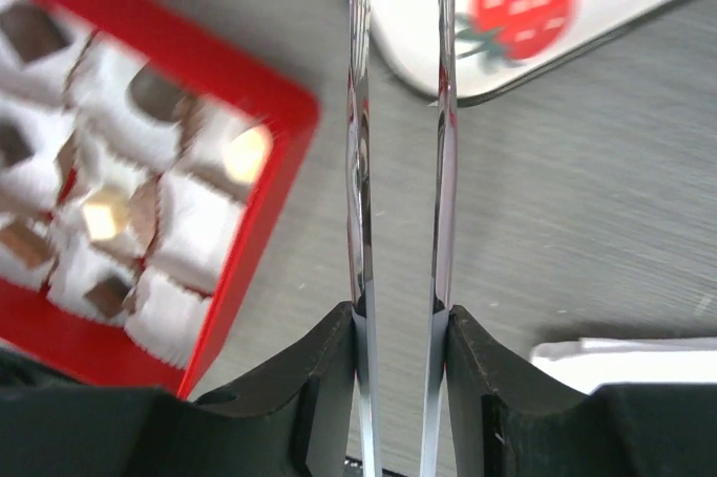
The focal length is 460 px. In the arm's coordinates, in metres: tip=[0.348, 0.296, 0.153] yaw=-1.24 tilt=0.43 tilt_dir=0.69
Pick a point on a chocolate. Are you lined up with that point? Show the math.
Chocolate: at (25, 243)
Spot straight below the gripper: (439, 183)
Error right in the image ≈ -0.297 m
Error up in the image ≈ -0.056 m
Image right, in the arm's axes = (cos(yaw), sin(yaw)) = (cos(-1.24), sin(-1.24)) = (0.325, -0.946)
Image up, in the arm's axes = (-sin(yaw), cos(yaw)) = (0.946, 0.325)
Move = error right · image right + error up · image up = -0.297 · (0.325, -0.946) + (-0.056) · (0.946, 0.325) = (-0.150, 0.263) m
New position = tip + move = (0.348, 0.296) + (-0.150, 0.263) = (0.198, 0.559) m
Distance to move = √((-0.150)² + 0.263²) = 0.303 m
Lined up (within 0.02 m)? 0.303 ≥ 0.02, so no
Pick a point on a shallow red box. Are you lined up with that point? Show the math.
Shallow red box: at (81, 346)
Spot straight below the gripper: (439, 183)
Error right in the image ≈ -0.260 m
Error up in the image ≈ -0.129 m
Image right, in the arm's axes = (cos(yaw), sin(yaw)) = (cos(-1.24), sin(-1.24)) = (0.325, -0.946)
Image up, in the arm's axes = (-sin(yaw), cos(yaw)) = (0.946, 0.325)
Move = error right · image right + error up · image up = -0.260 · (0.325, -0.946) + (-0.129) · (0.946, 0.325) = (-0.207, 0.204) m
New position = tip + move = (0.348, 0.296) + (-0.207, 0.204) = (0.141, 0.500) m
Distance to move = √((-0.207)² + 0.204²) = 0.291 m
Lined up (within 0.02 m)? 0.291 ≥ 0.02, so no
